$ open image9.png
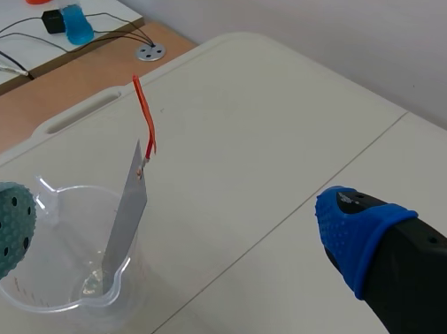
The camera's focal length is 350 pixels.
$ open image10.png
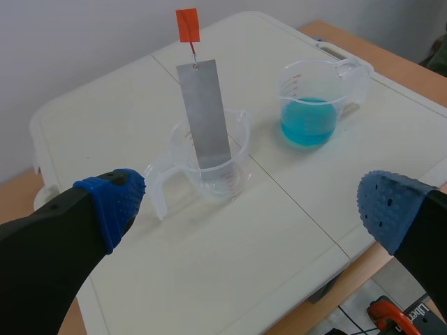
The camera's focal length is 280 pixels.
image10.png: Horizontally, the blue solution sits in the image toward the right.
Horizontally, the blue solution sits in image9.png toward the left.
